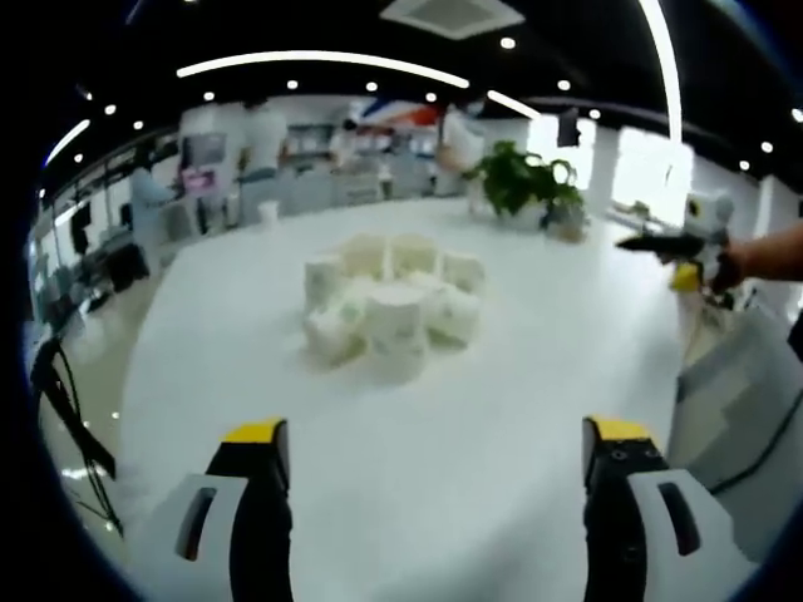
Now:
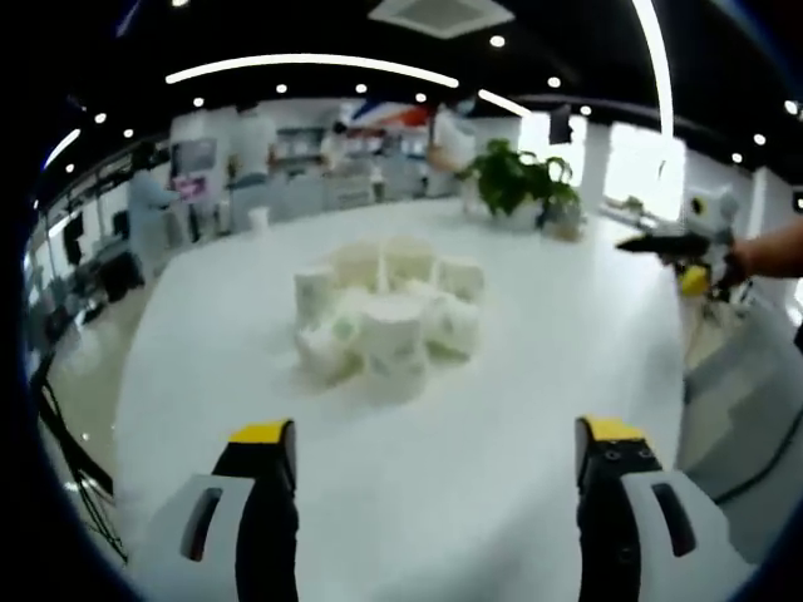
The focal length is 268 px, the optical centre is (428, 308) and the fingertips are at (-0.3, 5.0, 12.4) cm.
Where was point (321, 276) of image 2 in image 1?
[329, 265]
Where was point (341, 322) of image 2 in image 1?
[348, 307]
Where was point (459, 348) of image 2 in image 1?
[458, 335]
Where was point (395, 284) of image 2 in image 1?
[400, 274]
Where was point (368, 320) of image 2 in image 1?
[373, 304]
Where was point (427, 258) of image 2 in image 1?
[430, 251]
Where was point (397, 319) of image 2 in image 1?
[399, 303]
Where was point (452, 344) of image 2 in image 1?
[451, 331]
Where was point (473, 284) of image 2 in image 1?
[473, 275]
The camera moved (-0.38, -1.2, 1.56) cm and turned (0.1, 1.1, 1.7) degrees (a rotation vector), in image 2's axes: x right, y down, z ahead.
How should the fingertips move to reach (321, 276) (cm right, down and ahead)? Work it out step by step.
Match in image 1: (329, 265)
Lens distortion: small
With the camera's turn undone = (329, 265) rotated by (-0.1, -1.1, -1.7) degrees = (322, 268)
Shift in y = 268 - 276 = -8 px, too small to triangulate
Depth ≈ 27.5 cm
Right of the camera ≈ -11.6 cm
Down from the camera ≈ -3.5 cm
From the fingertips = (right, down, depth) - fingertips = (-11.6, -3.5, 27.5) - (-0.3, 5.0, 12.4) = (-11.3, -8.5, 15.1) cm
Would the fingertips close on that exact spot? no
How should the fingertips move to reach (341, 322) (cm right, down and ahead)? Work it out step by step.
Match in image 1: (348, 307)
Lens distortion: too large to triangulate
Depth ≈ 24.7 cm
Right of the camera ≈ -8.3 cm
Down from the camera ≈ 1.4 cm
From the fingertips = (right, down, depth) - fingertips = (-8.3, 1.4, 24.7) - (-0.3, 5.0, 12.4) = (-8.0, -3.6, 12.3) cm
Would the fingertips close on that exact spot? no
